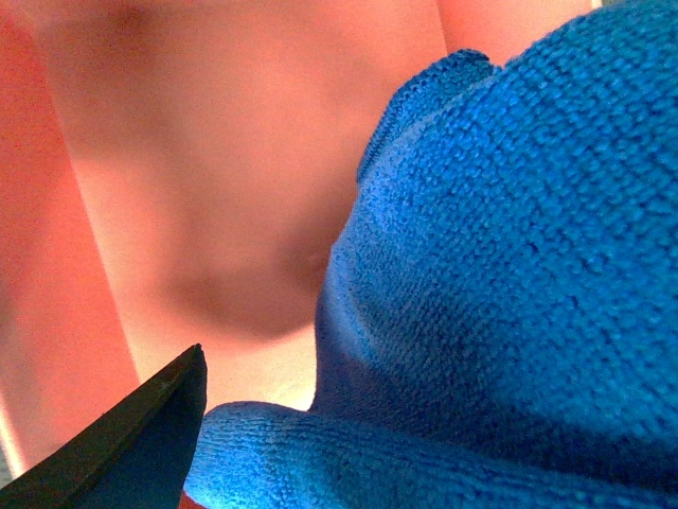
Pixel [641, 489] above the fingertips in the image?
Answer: no
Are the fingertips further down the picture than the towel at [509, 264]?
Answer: yes
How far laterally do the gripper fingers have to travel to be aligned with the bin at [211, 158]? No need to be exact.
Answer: left by 8 cm
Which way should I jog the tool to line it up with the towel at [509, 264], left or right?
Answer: right
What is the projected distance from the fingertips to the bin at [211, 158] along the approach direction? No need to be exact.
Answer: 15 cm
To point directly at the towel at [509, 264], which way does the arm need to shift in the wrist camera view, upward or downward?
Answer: up
